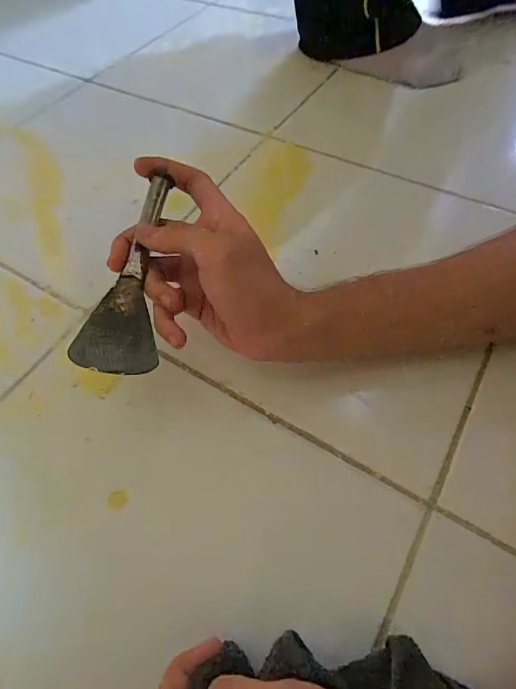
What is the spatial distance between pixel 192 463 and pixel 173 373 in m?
0.069

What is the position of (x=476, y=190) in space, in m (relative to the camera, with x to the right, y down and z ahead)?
(0.278, -0.196, 0.509)

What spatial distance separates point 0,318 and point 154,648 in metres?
0.277

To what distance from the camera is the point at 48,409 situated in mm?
297

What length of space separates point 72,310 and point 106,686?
262 mm

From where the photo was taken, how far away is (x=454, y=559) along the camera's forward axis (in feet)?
0.835

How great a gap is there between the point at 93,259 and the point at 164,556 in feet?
0.833

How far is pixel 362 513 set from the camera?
0.285m

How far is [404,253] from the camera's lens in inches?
14.35

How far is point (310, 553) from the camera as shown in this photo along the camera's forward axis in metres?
0.275

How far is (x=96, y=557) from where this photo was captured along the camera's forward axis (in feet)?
0.869

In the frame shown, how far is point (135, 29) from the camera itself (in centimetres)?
78.9

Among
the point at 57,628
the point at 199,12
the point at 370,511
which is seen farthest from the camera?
the point at 199,12

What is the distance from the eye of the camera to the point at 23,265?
0.373 metres

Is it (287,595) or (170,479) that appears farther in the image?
(170,479)

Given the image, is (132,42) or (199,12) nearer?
(199,12)

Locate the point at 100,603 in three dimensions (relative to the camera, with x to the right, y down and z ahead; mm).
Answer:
(-98, 161, 250)

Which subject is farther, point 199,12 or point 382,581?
point 199,12

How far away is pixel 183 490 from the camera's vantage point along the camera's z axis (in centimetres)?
29.2

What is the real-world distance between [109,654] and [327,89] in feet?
2.008

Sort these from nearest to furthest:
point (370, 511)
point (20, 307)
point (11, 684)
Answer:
point (11, 684) < point (370, 511) < point (20, 307)

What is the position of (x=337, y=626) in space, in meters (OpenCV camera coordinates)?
(0.047, 0.168, 0.239)
